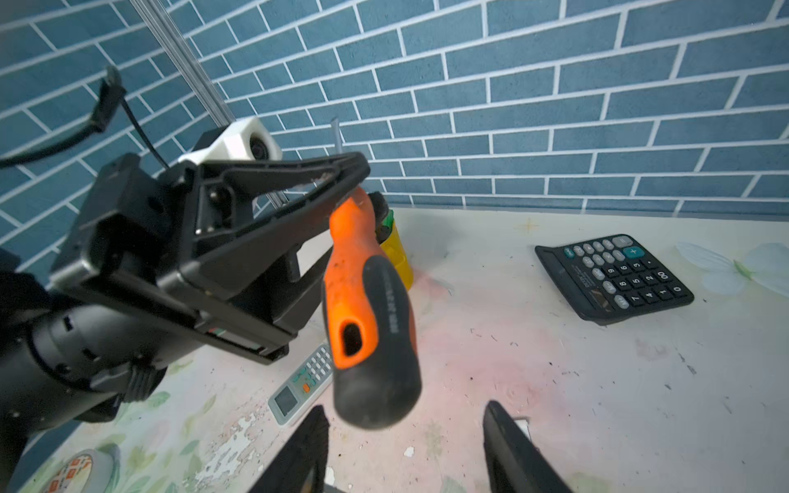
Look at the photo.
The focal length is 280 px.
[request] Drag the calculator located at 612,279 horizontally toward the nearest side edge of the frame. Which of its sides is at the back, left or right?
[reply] left
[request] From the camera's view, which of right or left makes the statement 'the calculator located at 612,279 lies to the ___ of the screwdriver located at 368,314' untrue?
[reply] left
